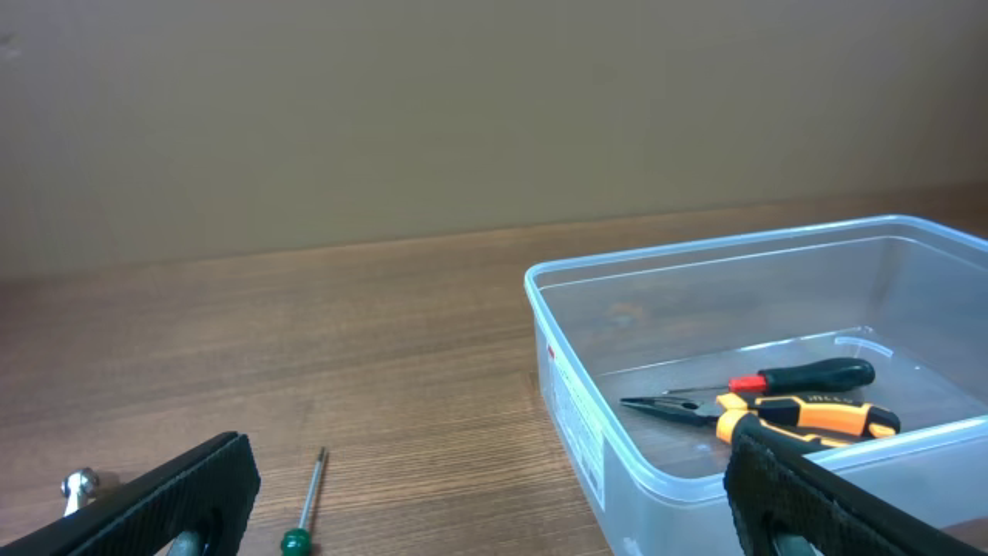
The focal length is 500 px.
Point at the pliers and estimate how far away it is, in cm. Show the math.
Position in the image: (735, 411)
Edges: (673, 420), (900, 424)
Size in the image = √((900 - 673)² + (424 - 420)²) = 227 px
True size ≈ 13.5 cm
Distance = focal length × true size / size in the image = 500 × 13.5 / 227 = 29.7 cm
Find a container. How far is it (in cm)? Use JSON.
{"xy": [690, 314], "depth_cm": 37.3}
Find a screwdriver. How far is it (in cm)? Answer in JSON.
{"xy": [842, 372], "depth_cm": 33.9}
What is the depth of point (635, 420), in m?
0.334
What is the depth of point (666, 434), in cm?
32.4
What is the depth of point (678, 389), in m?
0.359
